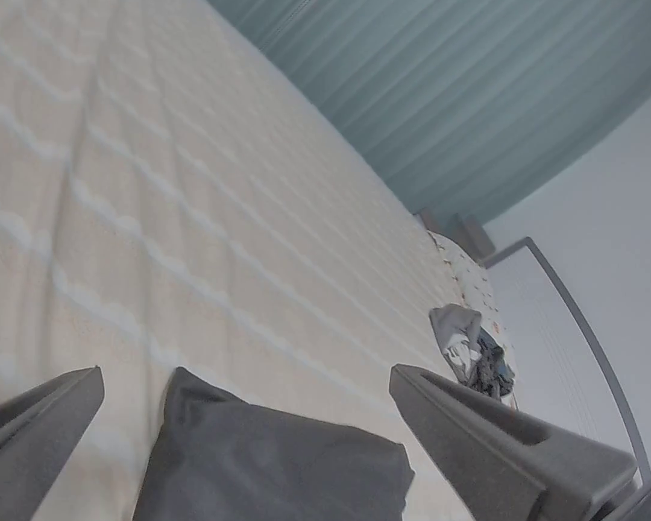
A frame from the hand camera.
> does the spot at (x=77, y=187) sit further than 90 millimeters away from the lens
yes
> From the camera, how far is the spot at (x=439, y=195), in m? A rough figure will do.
approx. 1.92 meters
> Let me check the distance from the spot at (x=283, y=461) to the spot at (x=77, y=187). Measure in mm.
approx. 283 millimeters
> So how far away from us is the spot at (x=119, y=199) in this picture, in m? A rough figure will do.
approx. 0.23 meters
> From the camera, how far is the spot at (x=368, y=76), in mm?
approx. 1415 millimeters
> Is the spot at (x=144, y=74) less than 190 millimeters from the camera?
no
